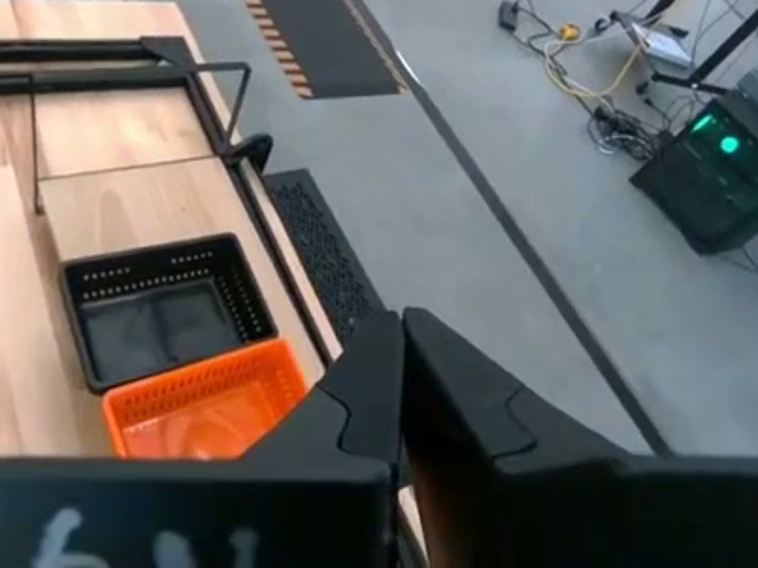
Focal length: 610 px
**How much left-right adjustment before the fingers are lined up with the orange basket located at (193, 414)? Give it in millimetres. Leave out the unit. Use signs: + is right.**
-136

**How far ahead along the tool axis is the orange basket located at (193, 414) from the TCP? Give it in millimetres. Leave out the unit.**
322

